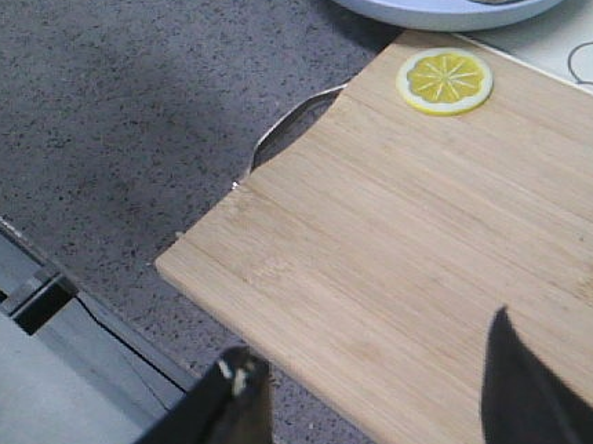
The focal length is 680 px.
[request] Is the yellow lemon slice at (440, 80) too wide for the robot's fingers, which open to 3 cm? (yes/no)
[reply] Yes.
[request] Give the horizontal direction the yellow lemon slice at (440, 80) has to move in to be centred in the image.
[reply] Left.
